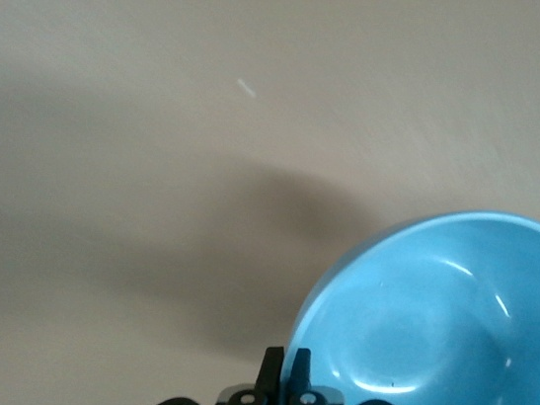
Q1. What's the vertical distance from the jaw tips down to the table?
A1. 3.6 inches

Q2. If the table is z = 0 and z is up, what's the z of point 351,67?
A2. 0.0 inches

